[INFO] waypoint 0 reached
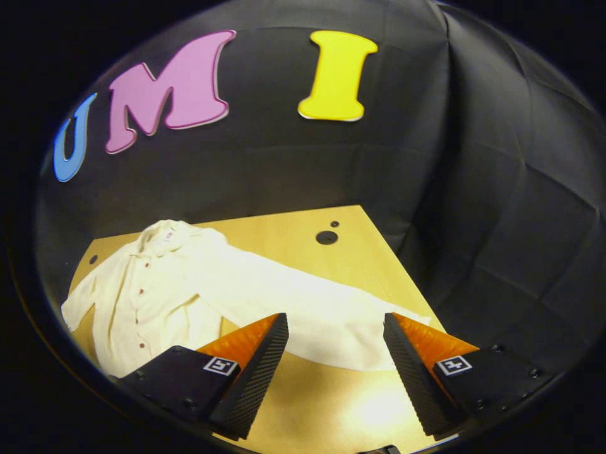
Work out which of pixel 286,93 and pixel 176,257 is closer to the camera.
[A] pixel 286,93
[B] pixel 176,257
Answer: [A]
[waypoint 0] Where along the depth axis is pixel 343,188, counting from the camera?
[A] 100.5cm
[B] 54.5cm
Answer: [B]
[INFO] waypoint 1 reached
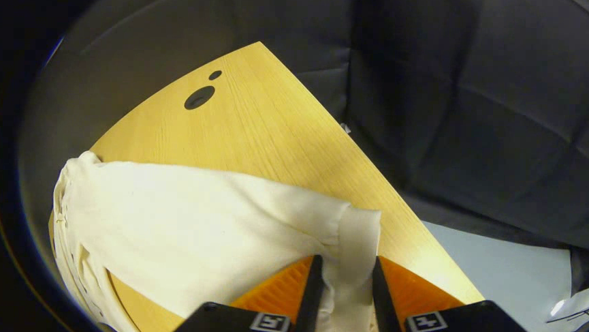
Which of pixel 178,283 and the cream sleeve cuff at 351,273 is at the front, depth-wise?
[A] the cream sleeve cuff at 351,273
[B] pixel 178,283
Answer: [A]
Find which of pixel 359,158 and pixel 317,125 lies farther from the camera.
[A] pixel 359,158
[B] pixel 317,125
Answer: [B]
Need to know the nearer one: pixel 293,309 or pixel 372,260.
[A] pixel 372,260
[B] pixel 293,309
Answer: [B]
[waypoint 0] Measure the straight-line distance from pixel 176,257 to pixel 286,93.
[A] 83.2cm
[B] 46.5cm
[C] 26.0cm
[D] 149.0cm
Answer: [B]
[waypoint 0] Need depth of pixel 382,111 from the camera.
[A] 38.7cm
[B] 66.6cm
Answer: [A]
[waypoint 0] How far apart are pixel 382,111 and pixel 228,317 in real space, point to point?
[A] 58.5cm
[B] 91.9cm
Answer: [A]
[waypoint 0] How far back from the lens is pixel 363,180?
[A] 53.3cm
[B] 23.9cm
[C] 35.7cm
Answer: [A]
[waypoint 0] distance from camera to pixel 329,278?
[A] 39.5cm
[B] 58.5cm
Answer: [A]
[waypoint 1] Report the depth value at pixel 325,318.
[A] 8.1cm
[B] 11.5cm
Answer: [B]
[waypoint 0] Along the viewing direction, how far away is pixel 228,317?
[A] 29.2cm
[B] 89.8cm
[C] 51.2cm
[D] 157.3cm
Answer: [A]
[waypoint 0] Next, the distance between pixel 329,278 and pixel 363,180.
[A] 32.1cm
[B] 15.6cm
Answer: [A]
